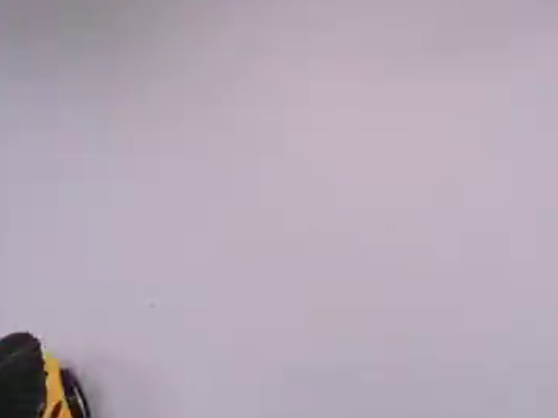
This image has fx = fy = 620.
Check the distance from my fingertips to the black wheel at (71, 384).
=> 18.8cm
